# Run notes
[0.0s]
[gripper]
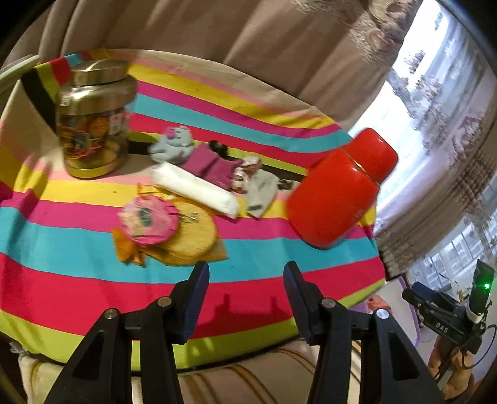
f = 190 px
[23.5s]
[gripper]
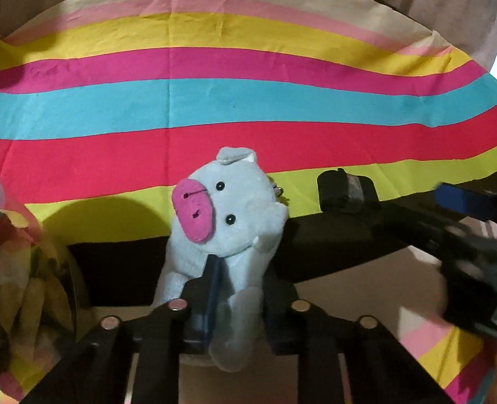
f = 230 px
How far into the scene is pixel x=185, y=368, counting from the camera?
In this image, the depth of pixel x=185, y=368 is roughly 9.3 centimeters.
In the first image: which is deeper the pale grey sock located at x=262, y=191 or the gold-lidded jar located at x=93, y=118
Looking at the pale grey sock located at x=262, y=191 and the gold-lidded jar located at x=93, y=118, the one further back is the pale grey sock.
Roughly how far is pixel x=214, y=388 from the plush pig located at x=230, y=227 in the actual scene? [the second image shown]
In the real scene, pixel x=214, y=388 and the plush pig located at x=230, y=227 are separated by 9.0 centimeters, point to point.
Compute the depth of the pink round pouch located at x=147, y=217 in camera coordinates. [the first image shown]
From the lens, the pink round pouch located at x=147, y=217 is about 19.3 centimeters away.
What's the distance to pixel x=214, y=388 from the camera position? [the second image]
Relative to the camera, pixel x=214, y=388 sits at a depth of 8.8 centimeters.
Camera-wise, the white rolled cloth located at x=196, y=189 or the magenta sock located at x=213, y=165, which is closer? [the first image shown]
Of the white rolled cloth located at x=196, y=189 and the magenta sock located at x=213, y=165, the one in front from the camera's view is the white rolled cloth.
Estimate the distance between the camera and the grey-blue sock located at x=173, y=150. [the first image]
Along the camera's viewing axis, the grey-blue sock located at x=173, y=150 is 31.0 centimeters out.
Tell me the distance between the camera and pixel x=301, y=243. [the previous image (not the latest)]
The range from the camera to pixel x=301, y=243 is 34.0 centimeters.
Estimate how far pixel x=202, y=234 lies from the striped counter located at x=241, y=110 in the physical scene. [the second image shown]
From the striped counter located at x=241, y=110 to pixel x=202, y=234 it is 15.2 centimeters.
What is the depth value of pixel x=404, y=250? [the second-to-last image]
The z-distance from the camera to pixel x=404, y=250 is 134.3 centimeters.
